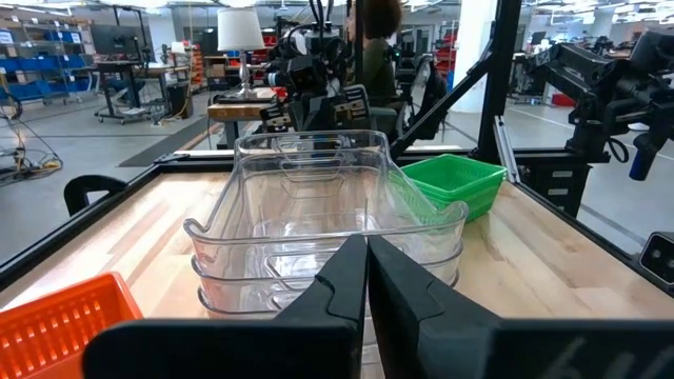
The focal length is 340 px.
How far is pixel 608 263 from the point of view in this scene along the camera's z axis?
1.359ft

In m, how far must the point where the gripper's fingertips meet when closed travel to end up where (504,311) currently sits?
0.30

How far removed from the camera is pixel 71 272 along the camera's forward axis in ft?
1.38

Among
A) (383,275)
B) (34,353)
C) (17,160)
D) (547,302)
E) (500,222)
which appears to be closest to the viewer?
(383,275)

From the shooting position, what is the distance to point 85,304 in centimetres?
27.7

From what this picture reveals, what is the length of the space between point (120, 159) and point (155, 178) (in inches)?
135.95

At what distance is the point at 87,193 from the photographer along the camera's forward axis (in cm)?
61.4

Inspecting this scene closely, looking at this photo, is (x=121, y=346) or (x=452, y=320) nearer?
(x=121, y=346)

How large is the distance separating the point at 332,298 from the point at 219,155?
83.1cm

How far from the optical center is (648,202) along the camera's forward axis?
8.692ft

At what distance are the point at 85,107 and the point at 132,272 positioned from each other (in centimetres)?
644.1

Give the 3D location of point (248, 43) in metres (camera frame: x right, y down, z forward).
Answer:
(-0.501, -0.817, 1.864)

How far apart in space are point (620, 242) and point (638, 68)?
198.7 centimetres

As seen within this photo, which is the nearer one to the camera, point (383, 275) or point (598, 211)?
point (383, 275)

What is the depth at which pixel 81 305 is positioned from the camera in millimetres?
275

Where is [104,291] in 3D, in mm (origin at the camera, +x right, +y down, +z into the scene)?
(-198, 83, 285)

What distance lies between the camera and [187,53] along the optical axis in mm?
4799

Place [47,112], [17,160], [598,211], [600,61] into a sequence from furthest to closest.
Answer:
[47,112] → [17,160] → [598,211] → [600,61]

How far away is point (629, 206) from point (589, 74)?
250.6 centimetres

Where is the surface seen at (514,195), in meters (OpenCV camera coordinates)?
(0.320, 0.005, 0.620)

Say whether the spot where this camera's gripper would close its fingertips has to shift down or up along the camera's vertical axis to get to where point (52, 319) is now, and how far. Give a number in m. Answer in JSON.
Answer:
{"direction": "down", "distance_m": 0.080}

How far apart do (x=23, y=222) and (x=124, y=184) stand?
253.9 cm

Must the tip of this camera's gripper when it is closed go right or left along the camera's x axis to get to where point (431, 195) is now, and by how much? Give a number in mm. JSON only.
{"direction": "right", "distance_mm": 120}

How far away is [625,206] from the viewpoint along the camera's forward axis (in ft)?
8.47

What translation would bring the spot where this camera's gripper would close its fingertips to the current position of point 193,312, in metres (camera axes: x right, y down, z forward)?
(-0.162, 0.106, 0.243)

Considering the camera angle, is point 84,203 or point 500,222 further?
point 84,203

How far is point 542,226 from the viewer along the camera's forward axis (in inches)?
19.95
